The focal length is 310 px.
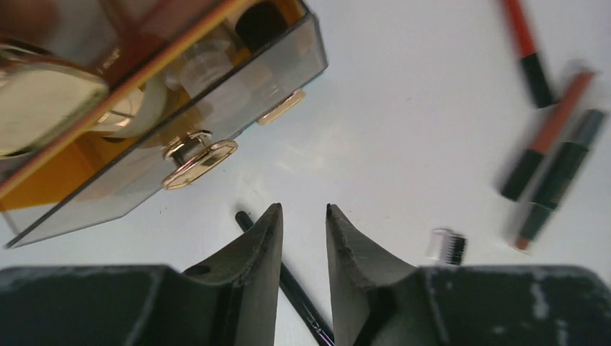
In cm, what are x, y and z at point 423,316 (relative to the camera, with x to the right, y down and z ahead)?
(1.3, 1.6, 3.4)

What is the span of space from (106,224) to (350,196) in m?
0.228

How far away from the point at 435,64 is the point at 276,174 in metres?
0.153

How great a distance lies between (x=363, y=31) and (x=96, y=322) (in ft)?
0.847

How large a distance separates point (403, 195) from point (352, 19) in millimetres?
146

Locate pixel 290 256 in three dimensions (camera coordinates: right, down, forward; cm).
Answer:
(-1.5, 7.0, 26.4)

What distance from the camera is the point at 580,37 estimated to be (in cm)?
22.3

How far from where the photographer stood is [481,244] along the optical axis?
0.241m

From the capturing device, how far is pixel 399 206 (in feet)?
0.815

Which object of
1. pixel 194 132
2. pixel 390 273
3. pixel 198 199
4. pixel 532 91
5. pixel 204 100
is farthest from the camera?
pixel 198 199

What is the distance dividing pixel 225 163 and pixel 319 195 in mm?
85

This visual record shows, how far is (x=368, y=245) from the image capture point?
3.70 inches

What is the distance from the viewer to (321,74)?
0.250 metres

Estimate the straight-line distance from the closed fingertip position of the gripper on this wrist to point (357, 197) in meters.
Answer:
0.112

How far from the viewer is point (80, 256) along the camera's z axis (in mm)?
294

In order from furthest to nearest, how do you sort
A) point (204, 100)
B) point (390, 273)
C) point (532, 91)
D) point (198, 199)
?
point (198, 199)
point (532, 91)
point (204, 100)
point (390, 273)

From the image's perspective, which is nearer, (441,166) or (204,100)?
(204,100)

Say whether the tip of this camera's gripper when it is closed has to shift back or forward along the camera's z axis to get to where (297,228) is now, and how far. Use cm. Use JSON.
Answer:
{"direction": "forward", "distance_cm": 11.2}

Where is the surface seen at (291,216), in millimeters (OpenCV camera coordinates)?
(-13, 36, 262)

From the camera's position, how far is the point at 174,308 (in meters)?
0.037

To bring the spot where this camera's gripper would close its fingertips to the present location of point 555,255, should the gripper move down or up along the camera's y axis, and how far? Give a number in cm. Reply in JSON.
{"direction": "down", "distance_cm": 4.4}

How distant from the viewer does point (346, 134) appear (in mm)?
251

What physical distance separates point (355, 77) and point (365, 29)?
0.038m

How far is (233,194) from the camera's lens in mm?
268

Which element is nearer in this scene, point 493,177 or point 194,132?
point 194,132

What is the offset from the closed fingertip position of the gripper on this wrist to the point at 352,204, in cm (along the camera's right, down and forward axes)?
(3.9, 0.7, 10.5)

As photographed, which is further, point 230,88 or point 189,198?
point 189,198
